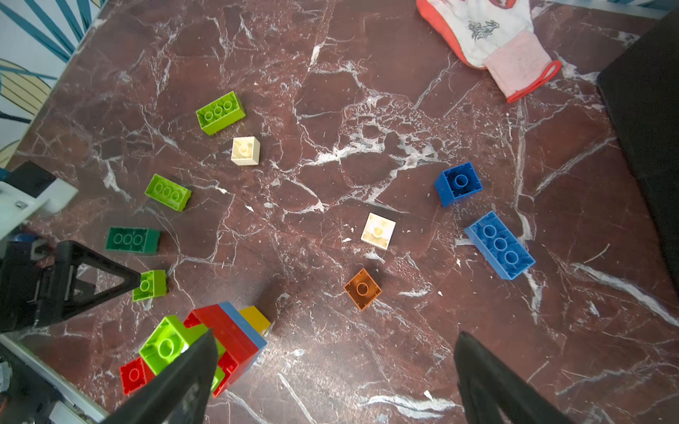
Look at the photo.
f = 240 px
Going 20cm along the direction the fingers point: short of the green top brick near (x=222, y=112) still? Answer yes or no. Yes.
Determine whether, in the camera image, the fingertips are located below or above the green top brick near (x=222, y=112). Below.
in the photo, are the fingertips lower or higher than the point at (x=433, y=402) Higher.
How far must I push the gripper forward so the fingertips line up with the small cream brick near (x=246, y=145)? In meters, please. 0.274m.
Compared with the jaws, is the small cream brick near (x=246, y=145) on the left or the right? Left.
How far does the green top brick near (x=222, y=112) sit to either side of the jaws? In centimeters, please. 16.8cm to the left.
